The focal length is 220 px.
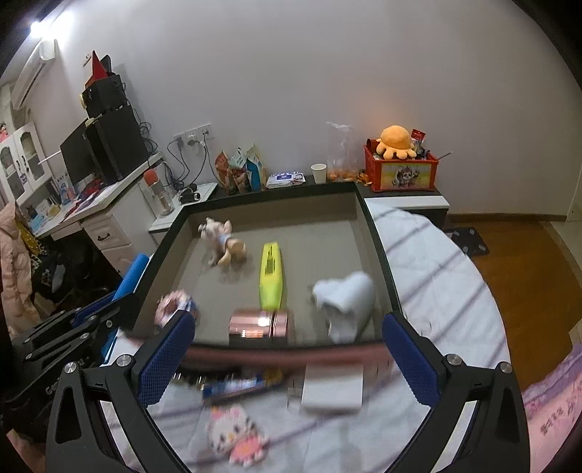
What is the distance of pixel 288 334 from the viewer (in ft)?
0.58

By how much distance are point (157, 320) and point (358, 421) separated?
241 millimetres

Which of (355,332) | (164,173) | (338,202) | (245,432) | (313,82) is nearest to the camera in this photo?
(245,432)

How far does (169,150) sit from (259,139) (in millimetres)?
555

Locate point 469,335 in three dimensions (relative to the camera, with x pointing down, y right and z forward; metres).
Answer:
(0.091, 0.193, 0.165)

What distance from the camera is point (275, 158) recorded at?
1121 mm

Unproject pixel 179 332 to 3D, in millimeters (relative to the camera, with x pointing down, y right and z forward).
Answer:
(38, -50, 91)

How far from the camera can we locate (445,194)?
3.700ft

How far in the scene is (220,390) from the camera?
0.17 meters

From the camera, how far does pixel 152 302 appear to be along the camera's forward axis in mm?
251

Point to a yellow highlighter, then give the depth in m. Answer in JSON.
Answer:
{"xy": [271, 277], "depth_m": 0.256}

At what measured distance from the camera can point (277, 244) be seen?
306 mm

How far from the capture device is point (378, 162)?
2.813ft

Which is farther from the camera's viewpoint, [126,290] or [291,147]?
[291,147]

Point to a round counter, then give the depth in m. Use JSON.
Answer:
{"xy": [437, 277], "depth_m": 0.228}

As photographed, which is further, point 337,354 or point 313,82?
point 313,82

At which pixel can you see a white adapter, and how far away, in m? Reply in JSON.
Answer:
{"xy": [333, 388], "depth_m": 0.156}

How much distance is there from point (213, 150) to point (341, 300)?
3.913 ft

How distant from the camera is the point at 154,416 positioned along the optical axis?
15.9 centimetres

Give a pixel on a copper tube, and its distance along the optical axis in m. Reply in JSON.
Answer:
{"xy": [258, 324], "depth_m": 0.183}

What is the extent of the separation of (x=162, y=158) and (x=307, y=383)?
1.41 m

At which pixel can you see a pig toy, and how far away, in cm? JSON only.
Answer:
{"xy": [222, 242], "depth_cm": 28.9}
